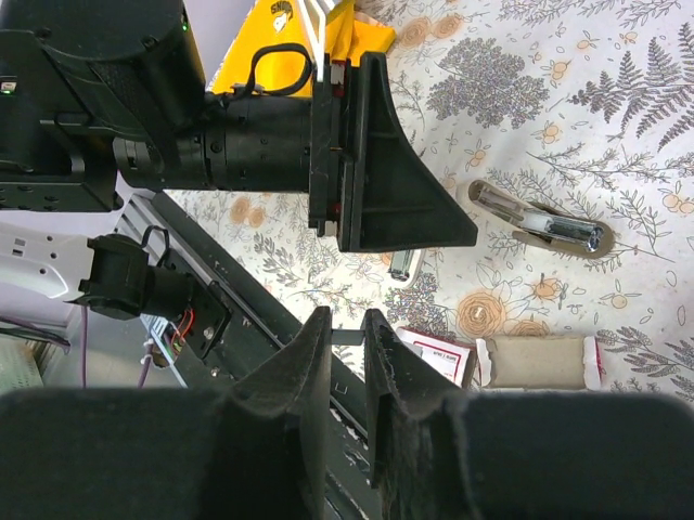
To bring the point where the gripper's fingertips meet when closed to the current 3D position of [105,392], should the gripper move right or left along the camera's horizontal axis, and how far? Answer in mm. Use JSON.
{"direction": "left", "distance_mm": 19}

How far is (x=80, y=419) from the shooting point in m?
0.032

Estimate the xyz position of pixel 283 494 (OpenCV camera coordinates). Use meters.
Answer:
(-0.010, 0.033, 0.061)

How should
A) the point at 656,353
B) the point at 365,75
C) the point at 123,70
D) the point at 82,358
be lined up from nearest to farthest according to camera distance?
the point at 123,70 < the point at 365,75 < the point at 656,353 < the point at 82,358

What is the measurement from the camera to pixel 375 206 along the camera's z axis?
228 mm

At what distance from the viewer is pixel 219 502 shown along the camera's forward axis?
3.7 centimetres

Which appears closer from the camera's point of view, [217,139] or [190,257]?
[217,139]

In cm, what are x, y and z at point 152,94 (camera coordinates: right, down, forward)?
(-8.4, -7.2, 17.7)

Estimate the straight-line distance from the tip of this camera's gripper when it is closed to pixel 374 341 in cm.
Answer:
4.2

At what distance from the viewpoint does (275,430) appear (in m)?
0.045

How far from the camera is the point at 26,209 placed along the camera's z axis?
242 mm

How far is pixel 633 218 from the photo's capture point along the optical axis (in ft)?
0.976

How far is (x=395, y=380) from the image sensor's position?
83 millimetres

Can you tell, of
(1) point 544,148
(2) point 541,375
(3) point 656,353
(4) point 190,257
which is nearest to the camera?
(3) point 656,353

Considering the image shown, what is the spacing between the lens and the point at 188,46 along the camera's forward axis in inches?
6.84

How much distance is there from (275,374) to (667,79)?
369 mm

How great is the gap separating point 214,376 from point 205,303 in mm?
95

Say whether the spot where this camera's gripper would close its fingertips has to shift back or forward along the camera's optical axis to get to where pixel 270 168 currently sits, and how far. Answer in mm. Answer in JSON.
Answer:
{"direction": "forward", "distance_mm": 83}

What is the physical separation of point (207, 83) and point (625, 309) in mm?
733

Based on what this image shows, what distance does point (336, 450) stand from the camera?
38.6 centimetres

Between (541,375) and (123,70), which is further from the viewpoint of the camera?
(541,375)

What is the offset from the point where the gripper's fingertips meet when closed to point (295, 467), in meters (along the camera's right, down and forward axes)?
(-0.007, 0.009, -0.091)

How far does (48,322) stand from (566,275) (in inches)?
33.49

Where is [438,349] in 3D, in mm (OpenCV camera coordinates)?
(69, 67, 336)

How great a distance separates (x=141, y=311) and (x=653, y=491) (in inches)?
22.23

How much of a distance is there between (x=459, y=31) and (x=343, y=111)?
0.291 metres

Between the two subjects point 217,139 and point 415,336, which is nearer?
point 217,139
